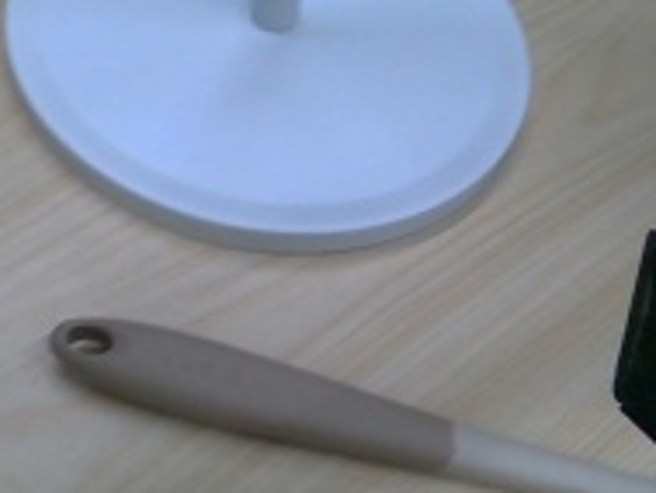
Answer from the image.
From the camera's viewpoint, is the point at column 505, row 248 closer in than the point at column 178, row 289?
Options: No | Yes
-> No
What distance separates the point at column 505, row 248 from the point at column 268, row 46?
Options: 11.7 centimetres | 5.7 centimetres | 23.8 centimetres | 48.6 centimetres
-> 11.7 centimetres
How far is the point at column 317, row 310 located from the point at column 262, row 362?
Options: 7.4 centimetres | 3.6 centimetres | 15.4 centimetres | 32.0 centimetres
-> 3.6 centimetres
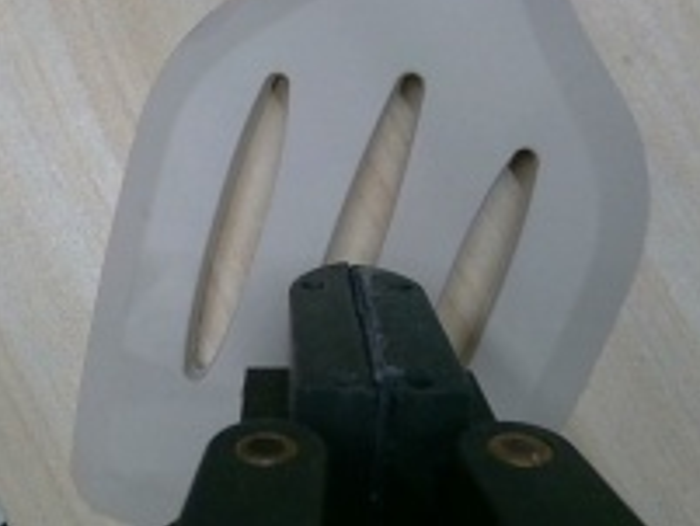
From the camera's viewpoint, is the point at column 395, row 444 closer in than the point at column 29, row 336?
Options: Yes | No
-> Yes
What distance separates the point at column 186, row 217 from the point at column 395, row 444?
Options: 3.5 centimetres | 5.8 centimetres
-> 5.8 centimetres
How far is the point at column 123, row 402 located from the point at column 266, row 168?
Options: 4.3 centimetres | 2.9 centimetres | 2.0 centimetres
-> 4.3 centimetres
